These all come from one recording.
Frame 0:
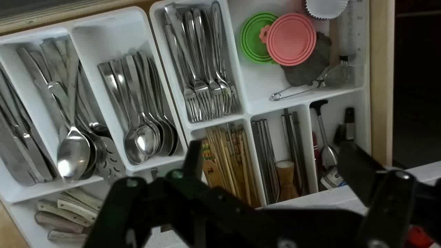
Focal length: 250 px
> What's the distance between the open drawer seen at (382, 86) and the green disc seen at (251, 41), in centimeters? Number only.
25.0
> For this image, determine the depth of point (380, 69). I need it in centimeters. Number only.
44.6
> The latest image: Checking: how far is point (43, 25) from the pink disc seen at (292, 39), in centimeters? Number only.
41.3
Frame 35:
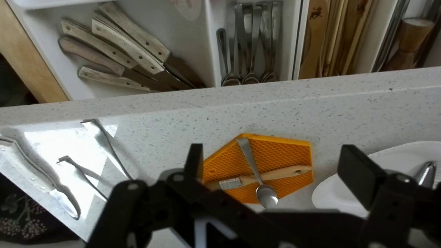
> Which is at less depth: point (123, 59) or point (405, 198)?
point (405, 198)
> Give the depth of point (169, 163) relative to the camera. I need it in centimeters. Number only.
36.8
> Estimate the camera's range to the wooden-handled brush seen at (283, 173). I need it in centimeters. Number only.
37.3
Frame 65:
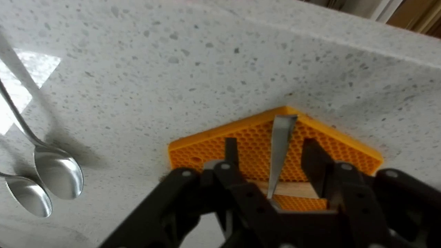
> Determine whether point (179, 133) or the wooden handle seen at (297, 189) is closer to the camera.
point (179, 133)
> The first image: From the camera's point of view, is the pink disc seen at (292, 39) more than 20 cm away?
yes
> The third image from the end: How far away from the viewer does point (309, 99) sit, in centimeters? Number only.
48.8
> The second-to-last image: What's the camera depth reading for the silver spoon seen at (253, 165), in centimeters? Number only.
35.5
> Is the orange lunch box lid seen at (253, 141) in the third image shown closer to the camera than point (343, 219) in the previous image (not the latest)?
no
